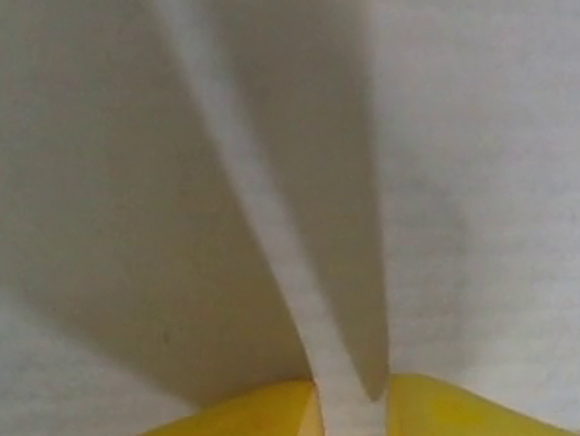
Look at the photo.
Input: Estimate how far from the lens point (96, 392) is.
A) 410 mm
B) 42 mm
C) 89 mm
D) 192 mm
Output: C)
Input: Please compute the straight-line distance between point (16, 148) and point (491, 431).
A) 38 mm
B) 55 mm
Output: B)
Input: the camera and point (361, 86) more than 34 mm apart?
A) No
B) Yes
Output: B)
Input: Give the depth of point (450, 302) relative to the camera.
A) 94 mm
B) 45 mm
Output: A)
Input: how much deeper in the frame is point (563, 421) than point (141, 123)
A) 53 mm
B) 16 mm
C) 30 mm
D) 96 mm
Output: C)
Input: Could you tell me how far apart point (563, 421) and point (141, 123) really are?
A) 71 mm
B) 49 mm
Output: A)
Input: If I'm looking through this camera, how far away is point (16, 148)?
A) 41 mm
B) 22 mm
C) 76 mm
D) 141 mm
Output: C)
